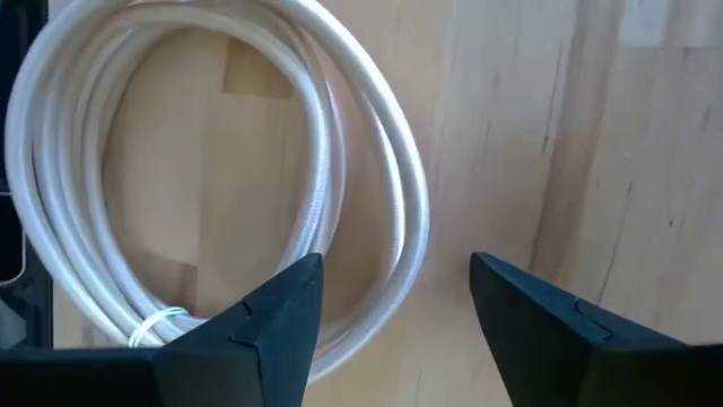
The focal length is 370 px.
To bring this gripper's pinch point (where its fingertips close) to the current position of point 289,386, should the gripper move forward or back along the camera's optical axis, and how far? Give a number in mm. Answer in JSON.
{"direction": "back", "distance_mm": 35}

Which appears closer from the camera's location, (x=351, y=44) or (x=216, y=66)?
(x=351, y=44)

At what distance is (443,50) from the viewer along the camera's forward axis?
98 millimetres

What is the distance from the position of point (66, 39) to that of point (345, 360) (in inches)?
5.49

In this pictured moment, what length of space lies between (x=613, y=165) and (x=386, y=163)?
55 millimetres

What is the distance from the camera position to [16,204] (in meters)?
0.127

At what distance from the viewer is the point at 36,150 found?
5.15 inches

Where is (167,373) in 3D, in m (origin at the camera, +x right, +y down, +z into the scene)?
(-0.020, 0.017, 0.035)

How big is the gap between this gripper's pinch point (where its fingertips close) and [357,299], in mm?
18

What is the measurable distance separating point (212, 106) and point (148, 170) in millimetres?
39

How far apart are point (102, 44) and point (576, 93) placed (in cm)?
15.0

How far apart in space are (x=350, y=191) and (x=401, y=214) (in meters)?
0.019

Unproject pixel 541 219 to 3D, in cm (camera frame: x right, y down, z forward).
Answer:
(4.5, 0.4, 9.4)

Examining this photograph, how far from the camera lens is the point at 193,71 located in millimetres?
126

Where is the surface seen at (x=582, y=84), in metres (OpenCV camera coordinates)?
(0.051, -0.029, 0.087)

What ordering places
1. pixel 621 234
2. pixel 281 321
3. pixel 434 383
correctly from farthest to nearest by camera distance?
1. pixel 434 383
2. pixel 621 234
3. pixel 281 321

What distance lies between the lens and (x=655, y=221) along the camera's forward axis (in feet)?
0.280

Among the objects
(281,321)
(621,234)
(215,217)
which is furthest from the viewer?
(215,217)

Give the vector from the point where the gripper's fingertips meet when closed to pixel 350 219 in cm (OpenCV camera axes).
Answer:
(-1.6, -1.4, 0.3)

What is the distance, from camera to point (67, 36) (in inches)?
4.78

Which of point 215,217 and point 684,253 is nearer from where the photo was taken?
point 684,253

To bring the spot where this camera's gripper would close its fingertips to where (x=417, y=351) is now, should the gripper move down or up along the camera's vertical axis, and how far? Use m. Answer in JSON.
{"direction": "down", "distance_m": 0.026}

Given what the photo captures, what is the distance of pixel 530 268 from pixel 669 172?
38 mm

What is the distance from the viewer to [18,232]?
16.5 centimetres

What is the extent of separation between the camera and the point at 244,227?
127 mm

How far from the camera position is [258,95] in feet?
0.390
